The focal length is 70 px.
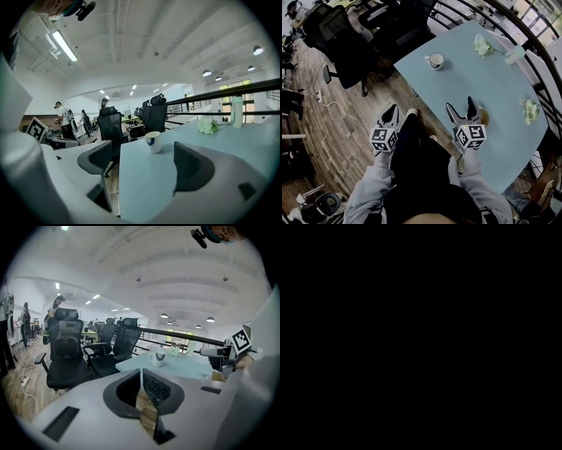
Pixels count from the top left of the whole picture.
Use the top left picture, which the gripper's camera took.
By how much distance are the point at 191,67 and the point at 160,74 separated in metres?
2.83

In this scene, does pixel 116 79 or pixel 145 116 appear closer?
pixel 145 116

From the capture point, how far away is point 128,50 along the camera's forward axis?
7.386 ft

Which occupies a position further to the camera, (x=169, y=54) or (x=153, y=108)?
(x=169, y=54)

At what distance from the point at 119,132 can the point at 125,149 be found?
923 mm

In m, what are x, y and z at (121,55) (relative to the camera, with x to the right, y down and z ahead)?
(-0.836, -2.381, 2.286)

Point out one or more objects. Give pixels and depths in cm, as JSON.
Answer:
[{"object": "mug", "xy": [153, 141], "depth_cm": 27.4}]

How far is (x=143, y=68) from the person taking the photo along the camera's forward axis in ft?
9.70

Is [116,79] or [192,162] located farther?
[116,79]

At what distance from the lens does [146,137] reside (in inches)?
11.69

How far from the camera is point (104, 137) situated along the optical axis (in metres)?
1.15

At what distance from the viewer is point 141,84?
297.3cm

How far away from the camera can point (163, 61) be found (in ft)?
10.58

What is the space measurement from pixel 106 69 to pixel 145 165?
11.619ft

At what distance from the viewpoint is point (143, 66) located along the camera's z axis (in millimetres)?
2948

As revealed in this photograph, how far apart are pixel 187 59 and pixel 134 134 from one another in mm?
4915

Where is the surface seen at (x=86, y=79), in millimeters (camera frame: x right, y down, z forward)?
(-2468, -1406, 2294)

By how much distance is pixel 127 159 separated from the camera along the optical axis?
0.907 feet
